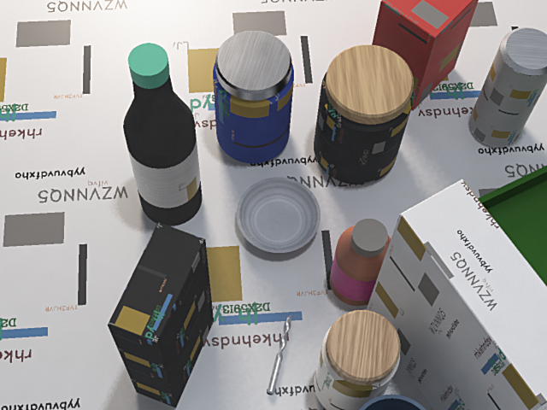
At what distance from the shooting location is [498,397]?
0.643 meters

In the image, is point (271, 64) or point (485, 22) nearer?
point (271, 64)

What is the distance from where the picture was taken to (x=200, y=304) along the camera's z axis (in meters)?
0.727

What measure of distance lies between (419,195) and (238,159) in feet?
0.599

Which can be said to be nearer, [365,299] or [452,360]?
[452,360]

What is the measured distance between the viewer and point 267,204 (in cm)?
87.1

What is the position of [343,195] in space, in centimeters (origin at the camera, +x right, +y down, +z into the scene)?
(6.9, -1.0, 88.3)

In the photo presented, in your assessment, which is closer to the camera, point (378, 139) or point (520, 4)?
point (378, 139)

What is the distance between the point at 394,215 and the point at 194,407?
266mm

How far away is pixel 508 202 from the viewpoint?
881mm

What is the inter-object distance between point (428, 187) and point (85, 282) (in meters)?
0.346

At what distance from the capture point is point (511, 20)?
0.984 m

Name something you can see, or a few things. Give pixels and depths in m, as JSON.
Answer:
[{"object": "bowl", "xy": [278, 214], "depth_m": 0.867}, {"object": "can", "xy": [511, 87], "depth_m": 0.817}]

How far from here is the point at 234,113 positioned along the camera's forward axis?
813mm

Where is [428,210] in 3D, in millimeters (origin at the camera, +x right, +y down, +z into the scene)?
(112, 4, 646)

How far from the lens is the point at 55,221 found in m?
0.862

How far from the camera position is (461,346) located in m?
0.659

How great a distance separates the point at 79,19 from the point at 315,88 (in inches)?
10.55
